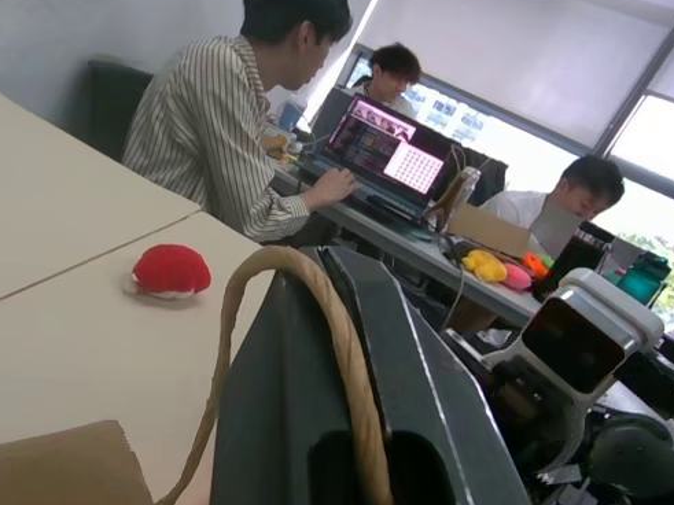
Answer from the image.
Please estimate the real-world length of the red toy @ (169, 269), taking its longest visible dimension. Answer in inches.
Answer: 2.9
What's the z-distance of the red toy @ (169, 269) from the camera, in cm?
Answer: 49.4
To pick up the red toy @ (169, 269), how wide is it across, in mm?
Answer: 51
